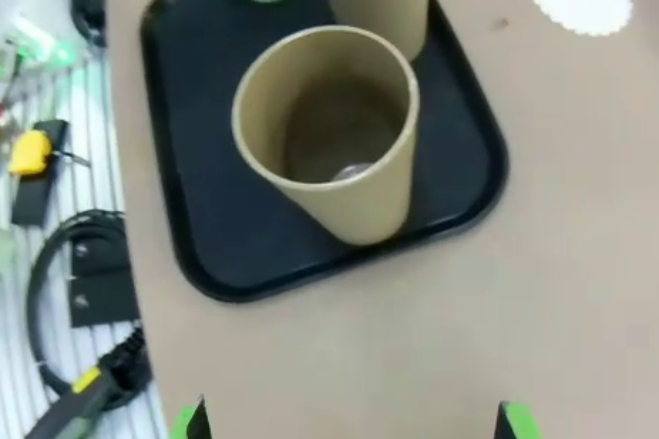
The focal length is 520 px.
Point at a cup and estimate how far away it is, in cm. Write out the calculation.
Location: (328, 103)
Edges: (314, 218), (335, 25)
Size in the image = √((335 − 314)² + (218 − 25)²) = 194 px
Actual size ≈ 10.0 cm
Distance from the camera = focal length × actual size ÷ size in the image = 520 × 10.0 ÷ 194 = 26.8 cm
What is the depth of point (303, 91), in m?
0.28
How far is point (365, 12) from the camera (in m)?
0.31
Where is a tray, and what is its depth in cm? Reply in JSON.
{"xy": [245, 245], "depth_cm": 39.0}
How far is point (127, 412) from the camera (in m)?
0.54
